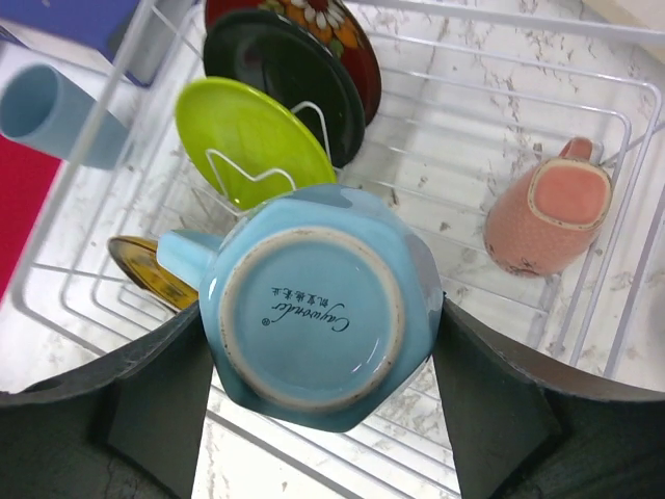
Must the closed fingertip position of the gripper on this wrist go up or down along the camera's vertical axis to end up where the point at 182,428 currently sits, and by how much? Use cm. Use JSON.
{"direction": "down", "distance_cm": 2.6}

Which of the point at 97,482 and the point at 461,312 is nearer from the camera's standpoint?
the point at 97,482

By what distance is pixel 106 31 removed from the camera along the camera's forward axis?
0.403 metres

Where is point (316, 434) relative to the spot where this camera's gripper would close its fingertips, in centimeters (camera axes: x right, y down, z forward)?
(-1.0, 13.6, 19.6)

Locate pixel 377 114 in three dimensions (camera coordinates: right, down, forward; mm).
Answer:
(45, -128, 382)

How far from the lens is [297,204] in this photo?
10.6cm

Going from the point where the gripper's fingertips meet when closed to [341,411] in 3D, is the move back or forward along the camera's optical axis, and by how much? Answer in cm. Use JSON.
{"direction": "back", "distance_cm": 3.9}

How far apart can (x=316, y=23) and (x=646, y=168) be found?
0.912ft

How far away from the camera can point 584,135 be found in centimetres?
33.1

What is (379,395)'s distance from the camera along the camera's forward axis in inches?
4.31

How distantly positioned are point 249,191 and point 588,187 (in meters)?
0.248

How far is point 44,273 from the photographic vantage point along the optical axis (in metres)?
0.462

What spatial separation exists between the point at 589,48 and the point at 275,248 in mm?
379

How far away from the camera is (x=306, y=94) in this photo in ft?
1.032

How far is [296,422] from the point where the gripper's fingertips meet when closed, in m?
0.047

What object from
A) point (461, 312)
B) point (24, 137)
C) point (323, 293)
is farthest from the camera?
point (24, 137)

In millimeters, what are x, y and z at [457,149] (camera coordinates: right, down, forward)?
(113, -90, 358)

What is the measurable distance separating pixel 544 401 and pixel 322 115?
28.2 cm

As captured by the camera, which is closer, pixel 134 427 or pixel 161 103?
pixel 134 427

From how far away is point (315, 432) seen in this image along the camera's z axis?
34.7cm

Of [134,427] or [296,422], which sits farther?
[296,422]

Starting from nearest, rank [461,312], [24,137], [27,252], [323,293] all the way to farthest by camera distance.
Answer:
[323,293] → [461,312] → [27,252] → [24,137]

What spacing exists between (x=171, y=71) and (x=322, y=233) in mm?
457

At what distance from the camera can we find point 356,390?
0.105 meters

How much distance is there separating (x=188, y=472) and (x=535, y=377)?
0.092 metres

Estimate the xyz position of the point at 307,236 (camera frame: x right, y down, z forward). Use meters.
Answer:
(-0.006, -0.003, 0.102)

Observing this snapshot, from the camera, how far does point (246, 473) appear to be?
1.161ft
